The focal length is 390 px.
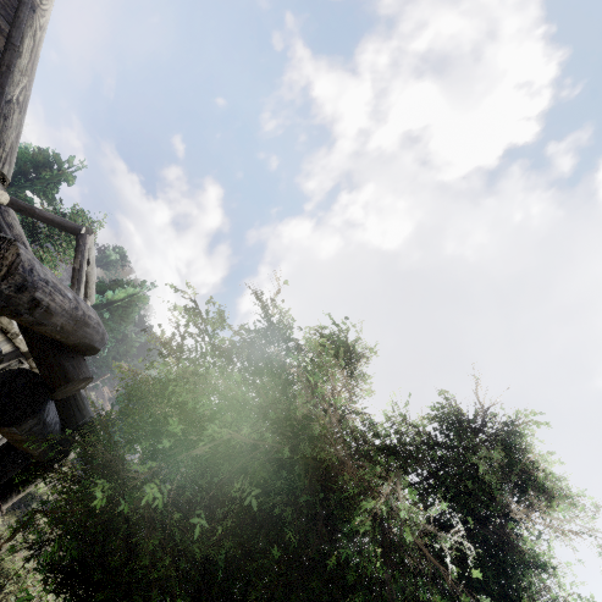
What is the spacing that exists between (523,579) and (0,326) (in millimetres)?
7898

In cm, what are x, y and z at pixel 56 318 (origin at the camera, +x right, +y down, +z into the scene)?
(-200, 14, 322)

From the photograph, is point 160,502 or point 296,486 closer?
point 160,502

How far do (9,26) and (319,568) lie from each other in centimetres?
786

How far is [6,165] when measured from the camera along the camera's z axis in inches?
191

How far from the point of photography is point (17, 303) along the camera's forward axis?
2.62 m

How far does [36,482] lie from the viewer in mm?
7248

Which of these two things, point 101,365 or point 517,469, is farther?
point 101,365

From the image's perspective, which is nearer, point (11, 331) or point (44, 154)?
point (11, 331)

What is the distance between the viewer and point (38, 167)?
28.9m

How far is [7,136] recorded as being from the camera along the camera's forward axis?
4957mm

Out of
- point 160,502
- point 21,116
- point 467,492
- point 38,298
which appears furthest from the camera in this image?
point 21,116

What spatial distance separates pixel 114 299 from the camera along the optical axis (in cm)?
3237

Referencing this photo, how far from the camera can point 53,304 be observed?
302 centimetres

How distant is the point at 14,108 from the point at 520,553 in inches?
306

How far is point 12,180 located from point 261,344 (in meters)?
31.5

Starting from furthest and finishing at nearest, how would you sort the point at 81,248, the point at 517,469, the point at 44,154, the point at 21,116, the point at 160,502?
the point at 44,154, the point at 81,248, the point at 21,116, the point at 517,469, the point at 160,502

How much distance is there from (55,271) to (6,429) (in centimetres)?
2307

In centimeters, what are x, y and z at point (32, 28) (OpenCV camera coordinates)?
(-398, -403, 576)

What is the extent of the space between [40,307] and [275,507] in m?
2.29

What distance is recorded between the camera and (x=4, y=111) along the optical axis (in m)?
5.02

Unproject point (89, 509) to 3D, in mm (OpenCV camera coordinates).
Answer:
(-1641, 1623, 3070)

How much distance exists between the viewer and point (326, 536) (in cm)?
253
